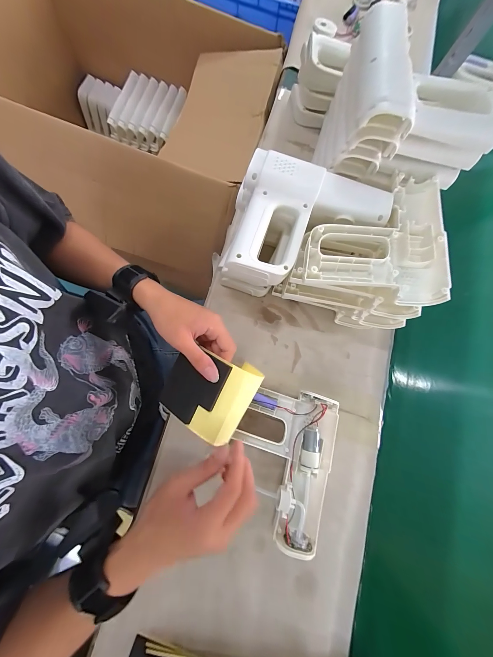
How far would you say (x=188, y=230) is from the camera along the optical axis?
0.572m

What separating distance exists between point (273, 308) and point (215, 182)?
28.6cm

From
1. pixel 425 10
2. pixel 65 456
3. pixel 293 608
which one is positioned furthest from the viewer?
pixel 425 10

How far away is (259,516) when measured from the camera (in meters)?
0.377

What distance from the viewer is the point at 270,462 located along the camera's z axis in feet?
1.314

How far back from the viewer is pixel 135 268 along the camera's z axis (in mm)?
328

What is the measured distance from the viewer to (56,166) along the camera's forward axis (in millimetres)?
512

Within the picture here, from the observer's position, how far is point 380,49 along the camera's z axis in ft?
1.032

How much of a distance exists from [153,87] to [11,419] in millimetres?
1011

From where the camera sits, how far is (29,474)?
22.9cm

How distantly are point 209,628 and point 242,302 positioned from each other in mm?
469

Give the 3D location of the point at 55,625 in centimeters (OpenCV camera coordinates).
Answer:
(-19.4, 30.2, 25.5)

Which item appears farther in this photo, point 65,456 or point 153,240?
point 153,240

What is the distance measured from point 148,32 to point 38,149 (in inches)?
20.52

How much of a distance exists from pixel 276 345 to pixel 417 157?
34.6 centimetres

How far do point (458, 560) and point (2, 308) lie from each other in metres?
1.289

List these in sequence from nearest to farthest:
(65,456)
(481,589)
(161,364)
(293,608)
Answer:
(65,456), (293,608), (161,364), (481,589)

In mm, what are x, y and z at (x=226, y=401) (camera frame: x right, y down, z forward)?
(-25, 91, 314)

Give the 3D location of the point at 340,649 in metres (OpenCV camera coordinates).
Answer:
(0.131, 0.448, 0.349)

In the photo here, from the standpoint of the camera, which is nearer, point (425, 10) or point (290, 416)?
point (290, 416)

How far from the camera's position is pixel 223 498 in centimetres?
23.7

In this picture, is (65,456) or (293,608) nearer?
(65,456)

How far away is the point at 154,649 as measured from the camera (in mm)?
323
